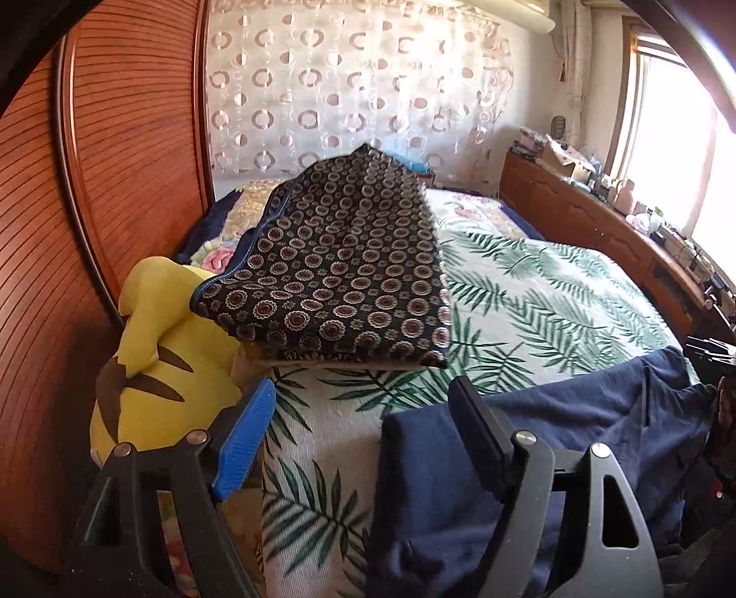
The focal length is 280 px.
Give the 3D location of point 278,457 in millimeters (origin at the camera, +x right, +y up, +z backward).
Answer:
(-54, -96, -163)

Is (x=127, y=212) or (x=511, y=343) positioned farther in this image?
(x=127, y=212)

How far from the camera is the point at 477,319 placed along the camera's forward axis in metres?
0.273

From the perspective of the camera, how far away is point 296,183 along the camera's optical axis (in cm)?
32.4

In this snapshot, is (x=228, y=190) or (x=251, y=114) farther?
(x=228, y=190)

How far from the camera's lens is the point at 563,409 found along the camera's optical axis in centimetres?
18.5

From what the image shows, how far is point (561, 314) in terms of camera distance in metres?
0.291

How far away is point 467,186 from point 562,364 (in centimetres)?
214.0

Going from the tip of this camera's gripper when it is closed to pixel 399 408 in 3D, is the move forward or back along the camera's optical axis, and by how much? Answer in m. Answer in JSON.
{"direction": "forward", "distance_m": 0.069}

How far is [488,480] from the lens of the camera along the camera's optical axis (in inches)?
2.63

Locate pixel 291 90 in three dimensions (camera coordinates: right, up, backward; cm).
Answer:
(-45.7, 144.2, -142.1)

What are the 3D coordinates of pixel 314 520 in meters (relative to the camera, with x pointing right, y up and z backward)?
(-0.028, -0.126, -0.135)

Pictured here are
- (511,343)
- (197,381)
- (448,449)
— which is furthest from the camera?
(197,381)

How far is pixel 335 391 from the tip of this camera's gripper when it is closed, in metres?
0.082

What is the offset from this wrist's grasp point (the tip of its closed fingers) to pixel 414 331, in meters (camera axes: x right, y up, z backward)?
(0.035, 0.020, -0.055)

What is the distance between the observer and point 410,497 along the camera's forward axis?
0.455ft

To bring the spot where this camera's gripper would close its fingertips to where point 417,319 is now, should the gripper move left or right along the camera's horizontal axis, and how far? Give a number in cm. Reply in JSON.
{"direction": "right", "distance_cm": 3.9}

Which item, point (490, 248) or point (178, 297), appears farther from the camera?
point (490, 248)

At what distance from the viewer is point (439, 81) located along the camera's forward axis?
144.0 cm

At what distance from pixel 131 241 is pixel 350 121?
1641mm

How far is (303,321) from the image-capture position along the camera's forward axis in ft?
0.573

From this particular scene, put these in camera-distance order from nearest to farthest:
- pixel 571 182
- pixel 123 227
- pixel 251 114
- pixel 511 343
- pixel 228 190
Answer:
pixel 511 343 < pixel 123 227 < pixel 571 182 < pixel 251 114 < pixel 228 190

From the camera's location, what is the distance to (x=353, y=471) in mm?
162

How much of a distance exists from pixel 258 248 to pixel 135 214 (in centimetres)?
61.7

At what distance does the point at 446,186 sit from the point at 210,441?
227.7cm

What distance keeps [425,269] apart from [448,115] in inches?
79.64

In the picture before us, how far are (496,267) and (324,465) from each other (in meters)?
0.320
